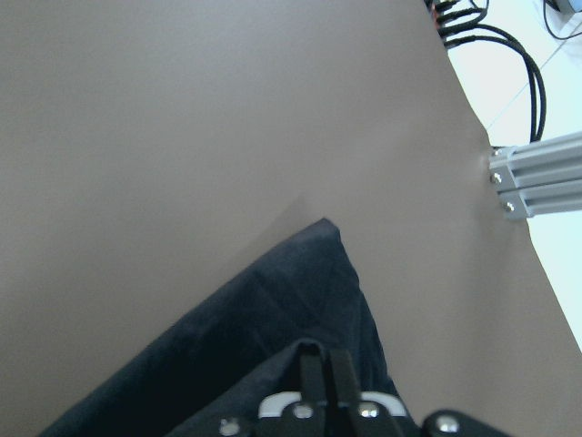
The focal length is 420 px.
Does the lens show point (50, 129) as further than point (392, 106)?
No

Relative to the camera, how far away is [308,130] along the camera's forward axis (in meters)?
0.322

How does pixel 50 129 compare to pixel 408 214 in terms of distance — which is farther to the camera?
pixel 408 214

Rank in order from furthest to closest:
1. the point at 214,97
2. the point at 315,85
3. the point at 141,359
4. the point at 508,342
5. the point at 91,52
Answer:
1. the point at 508,342
2. the point at 315,85
3. the point at 214,97
4. the point at 91,52
5. the point at 141,359

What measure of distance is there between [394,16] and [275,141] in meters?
0.192

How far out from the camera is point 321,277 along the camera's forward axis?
0.273m

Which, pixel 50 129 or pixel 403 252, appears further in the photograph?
pixel 403 252

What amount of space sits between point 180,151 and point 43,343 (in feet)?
0.424

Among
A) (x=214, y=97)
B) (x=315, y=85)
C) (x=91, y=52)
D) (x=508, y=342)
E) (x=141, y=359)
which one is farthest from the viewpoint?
(x=508, y=342)

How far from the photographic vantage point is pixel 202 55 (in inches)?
11.11

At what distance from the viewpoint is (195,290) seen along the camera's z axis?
0.823 ft

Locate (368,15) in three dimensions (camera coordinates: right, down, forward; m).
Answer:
(0.068, -0.182, 0.375)

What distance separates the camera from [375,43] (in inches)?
14.68

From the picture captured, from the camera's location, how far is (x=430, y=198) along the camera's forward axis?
37.8cm

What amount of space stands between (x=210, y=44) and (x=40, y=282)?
7.18 inches

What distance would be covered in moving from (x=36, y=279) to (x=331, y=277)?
167 mm

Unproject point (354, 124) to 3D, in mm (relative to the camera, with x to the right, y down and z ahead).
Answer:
(51, -79, 346)

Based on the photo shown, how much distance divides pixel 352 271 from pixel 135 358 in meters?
0.146

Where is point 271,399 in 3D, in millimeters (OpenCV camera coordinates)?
(-6, 51, 120)

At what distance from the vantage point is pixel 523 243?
44.0 centimetres

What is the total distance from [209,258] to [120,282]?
53 millimetres

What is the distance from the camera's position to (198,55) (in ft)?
0.922

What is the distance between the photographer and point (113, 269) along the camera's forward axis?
0.753ft
